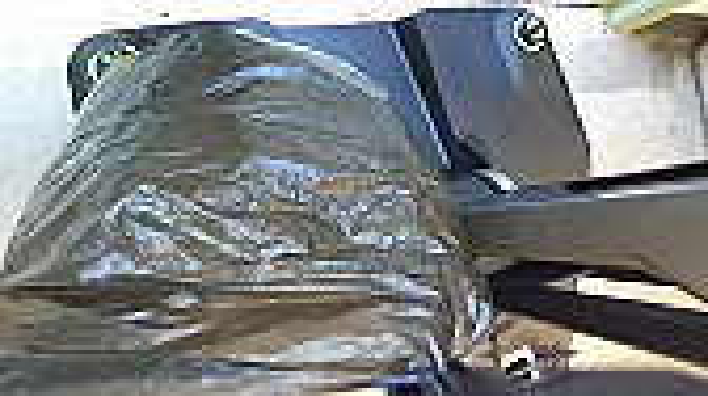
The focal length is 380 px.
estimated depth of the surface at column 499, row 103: 54.1 cm.
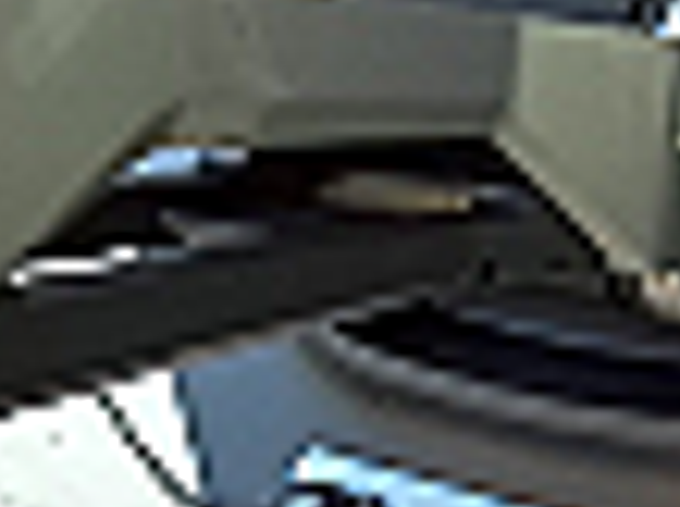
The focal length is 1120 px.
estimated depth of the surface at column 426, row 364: 48.2 cm.
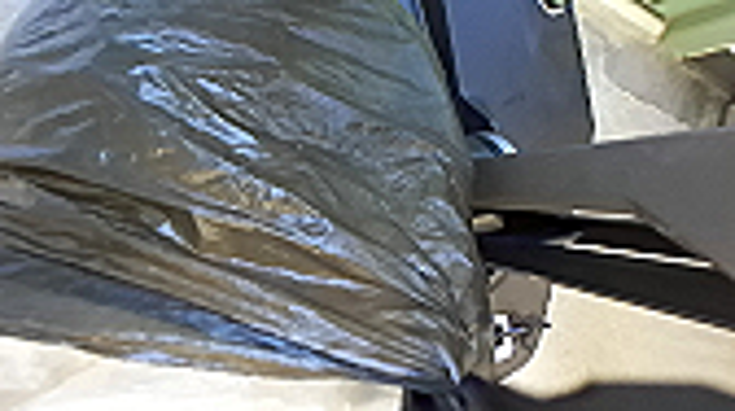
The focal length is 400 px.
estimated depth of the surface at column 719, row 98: 120.9 cm.
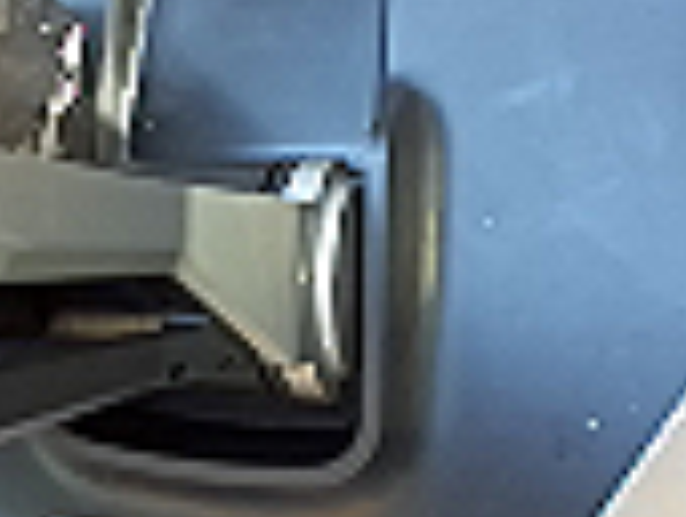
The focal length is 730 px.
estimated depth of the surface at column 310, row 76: 45.3 cm.
